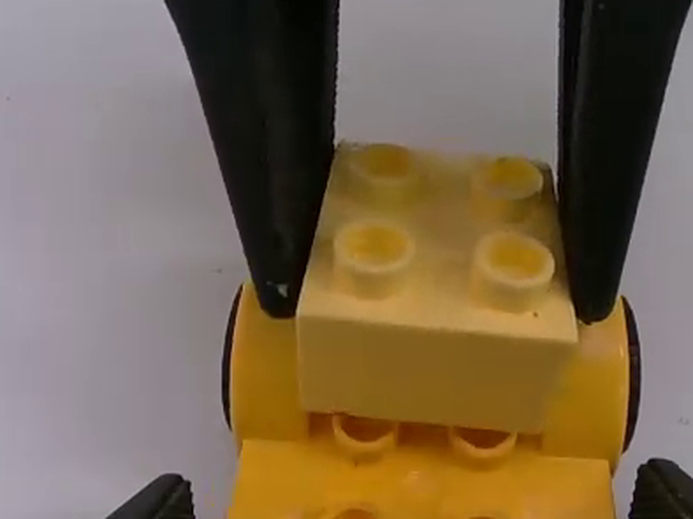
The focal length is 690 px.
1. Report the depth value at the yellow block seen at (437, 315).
Approximately 79 mm.
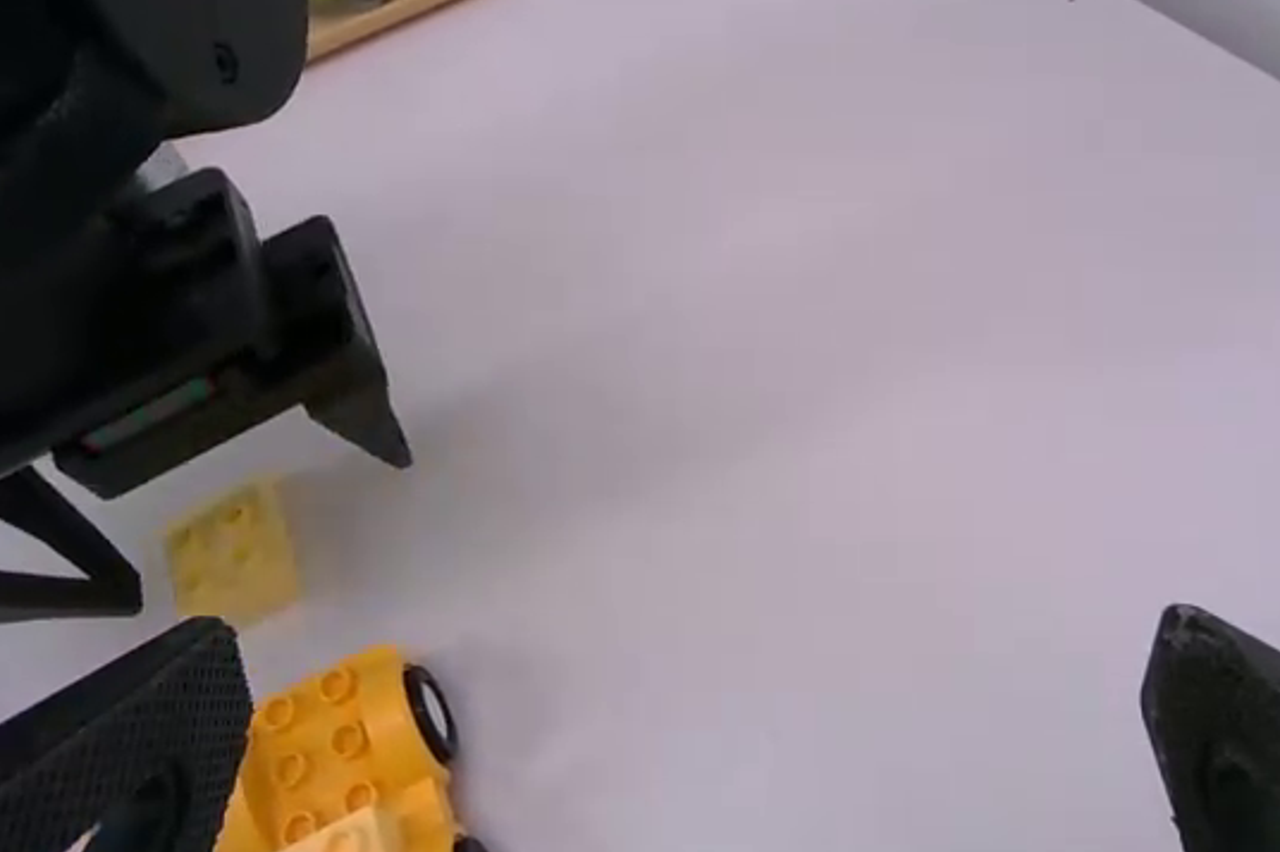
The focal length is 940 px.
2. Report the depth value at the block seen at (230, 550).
Approximately 291 mm.
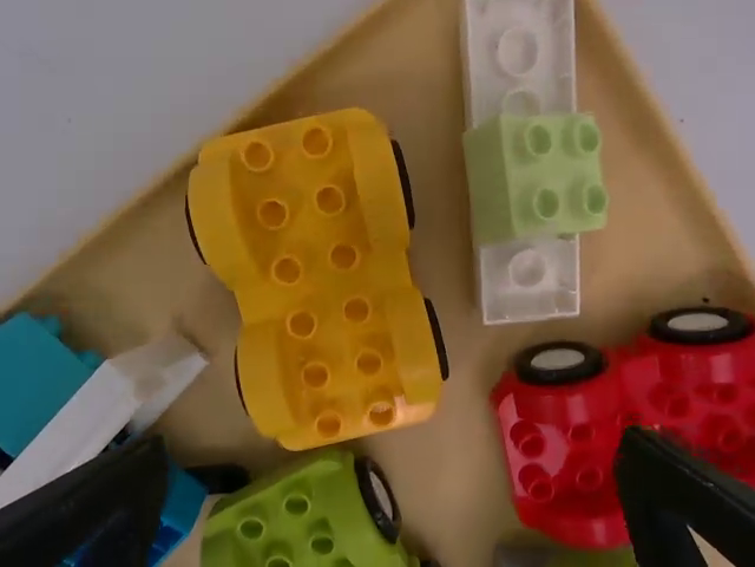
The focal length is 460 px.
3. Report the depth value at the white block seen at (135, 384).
Approximately 125 mm.
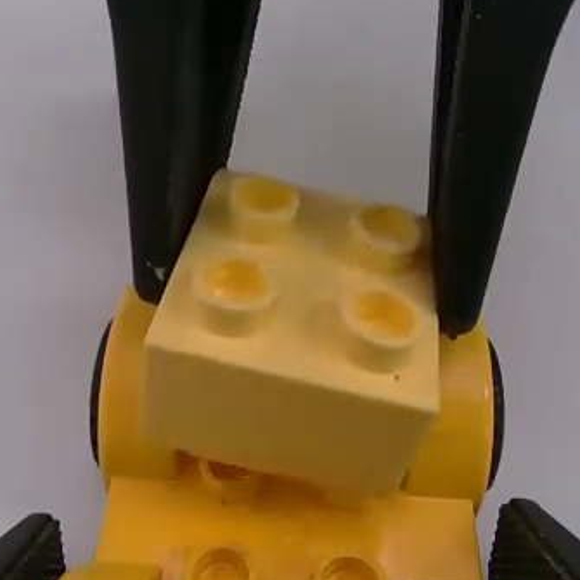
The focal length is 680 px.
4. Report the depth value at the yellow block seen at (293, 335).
Approximately 77 mm.
